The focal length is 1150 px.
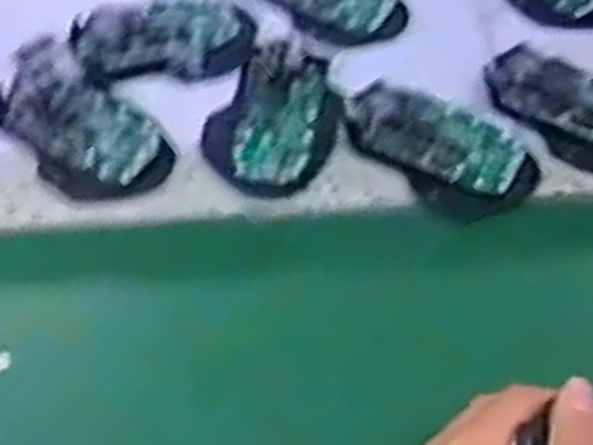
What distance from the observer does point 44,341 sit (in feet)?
1.92

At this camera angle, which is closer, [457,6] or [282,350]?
[282,350]

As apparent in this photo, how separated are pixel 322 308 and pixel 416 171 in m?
0.10

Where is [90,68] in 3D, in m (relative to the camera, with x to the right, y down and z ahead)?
(-0.124, -0.092, 0.688)

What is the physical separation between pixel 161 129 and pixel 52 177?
2.76 inches

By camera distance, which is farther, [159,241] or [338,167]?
[338,167]

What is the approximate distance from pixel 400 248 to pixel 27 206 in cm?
20.5

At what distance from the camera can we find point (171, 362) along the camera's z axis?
60.4 cm

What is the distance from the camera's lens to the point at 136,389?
60.0 cm

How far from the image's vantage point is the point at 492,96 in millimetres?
698

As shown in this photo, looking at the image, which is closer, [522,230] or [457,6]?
[522,230]

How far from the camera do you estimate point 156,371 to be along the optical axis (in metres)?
0.60

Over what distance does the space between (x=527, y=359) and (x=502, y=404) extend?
0.547ft

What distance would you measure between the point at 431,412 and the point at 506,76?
208mm

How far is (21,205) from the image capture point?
63.3cm

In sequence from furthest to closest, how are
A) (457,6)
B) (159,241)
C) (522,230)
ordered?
(457,6), (522,230), (159,241)

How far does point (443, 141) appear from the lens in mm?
663

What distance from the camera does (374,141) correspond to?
667 millimetres

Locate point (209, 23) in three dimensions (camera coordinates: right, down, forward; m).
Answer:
(-0.055, -0.126, 0.721)

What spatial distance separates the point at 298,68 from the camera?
2.298ft

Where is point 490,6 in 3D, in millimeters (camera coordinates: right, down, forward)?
(128, -142, 753)

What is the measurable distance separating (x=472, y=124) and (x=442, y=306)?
11.1cm

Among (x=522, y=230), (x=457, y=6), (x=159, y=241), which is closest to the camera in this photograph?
(x=159, y=241)
